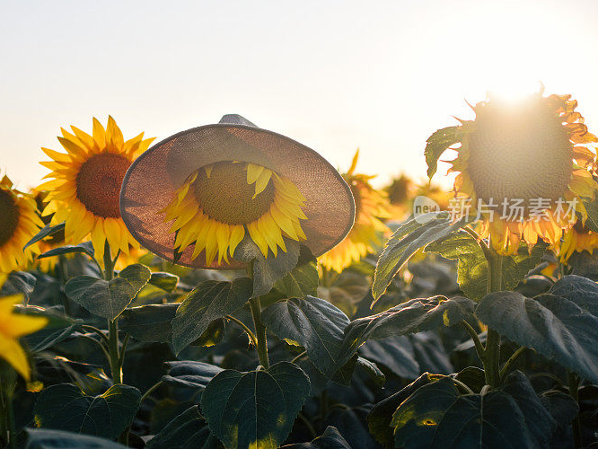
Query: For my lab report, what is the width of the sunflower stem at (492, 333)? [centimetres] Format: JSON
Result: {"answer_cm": 2.3}
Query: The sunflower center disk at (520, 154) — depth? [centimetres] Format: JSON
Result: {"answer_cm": 125.6}
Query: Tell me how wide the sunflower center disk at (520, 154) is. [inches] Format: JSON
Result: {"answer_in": 6.6}
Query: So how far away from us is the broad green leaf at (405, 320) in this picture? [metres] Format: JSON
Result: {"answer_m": 1.305}
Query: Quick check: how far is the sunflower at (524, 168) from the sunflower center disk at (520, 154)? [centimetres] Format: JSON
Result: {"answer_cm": 2.3}
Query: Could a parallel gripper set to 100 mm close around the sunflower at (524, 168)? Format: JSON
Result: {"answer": false}
